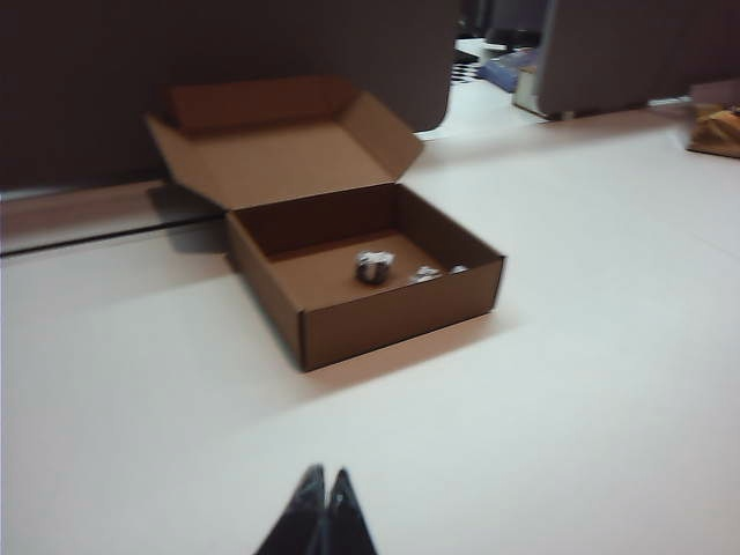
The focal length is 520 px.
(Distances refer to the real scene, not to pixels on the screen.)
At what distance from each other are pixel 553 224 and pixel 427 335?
0.290m

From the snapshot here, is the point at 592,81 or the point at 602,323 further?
the point at 592,81

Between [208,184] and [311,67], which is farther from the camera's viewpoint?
[311,67]

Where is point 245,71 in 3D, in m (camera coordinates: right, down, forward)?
(-0.176, -0.273, 0.691)

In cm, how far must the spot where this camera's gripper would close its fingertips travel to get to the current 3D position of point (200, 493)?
28.4

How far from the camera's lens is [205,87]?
66.5cm

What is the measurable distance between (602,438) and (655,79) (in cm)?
98.1

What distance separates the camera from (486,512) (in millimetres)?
340

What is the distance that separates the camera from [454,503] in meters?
0.344

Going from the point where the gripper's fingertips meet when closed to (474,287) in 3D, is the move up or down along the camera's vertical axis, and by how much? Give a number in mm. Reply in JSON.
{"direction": "up", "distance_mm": 30}

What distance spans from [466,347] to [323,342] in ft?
0.438

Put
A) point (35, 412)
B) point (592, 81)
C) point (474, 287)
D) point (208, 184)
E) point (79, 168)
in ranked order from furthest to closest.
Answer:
point (592, 81), point (79, 168), point (208, 184), point (474, 287), point (35, 412)

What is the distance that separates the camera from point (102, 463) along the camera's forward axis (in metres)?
0.353

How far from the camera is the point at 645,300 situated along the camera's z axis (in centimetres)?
55.0

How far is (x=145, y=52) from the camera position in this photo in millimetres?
623

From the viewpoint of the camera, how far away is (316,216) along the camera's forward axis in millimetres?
576

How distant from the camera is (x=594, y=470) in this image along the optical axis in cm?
37.3

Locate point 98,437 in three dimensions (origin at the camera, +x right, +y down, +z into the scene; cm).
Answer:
(-19.7, 11.1, 36.9)

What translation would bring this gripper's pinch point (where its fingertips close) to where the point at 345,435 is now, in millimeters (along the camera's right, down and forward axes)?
(-16, 76, 288)

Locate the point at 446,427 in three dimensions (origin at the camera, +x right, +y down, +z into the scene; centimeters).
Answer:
(5.0, 11.2, 39.5)

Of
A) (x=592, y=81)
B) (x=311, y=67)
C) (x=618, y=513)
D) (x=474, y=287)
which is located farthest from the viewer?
(x=592, y=81)

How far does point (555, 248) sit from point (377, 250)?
21.4cm

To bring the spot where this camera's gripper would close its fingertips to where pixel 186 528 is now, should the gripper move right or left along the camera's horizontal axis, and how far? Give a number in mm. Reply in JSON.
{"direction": "left", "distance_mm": 107}

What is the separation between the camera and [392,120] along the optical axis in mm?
664

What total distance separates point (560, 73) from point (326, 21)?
0.490 m

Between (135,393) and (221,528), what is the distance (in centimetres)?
13.9

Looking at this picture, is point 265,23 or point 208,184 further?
point 265,23
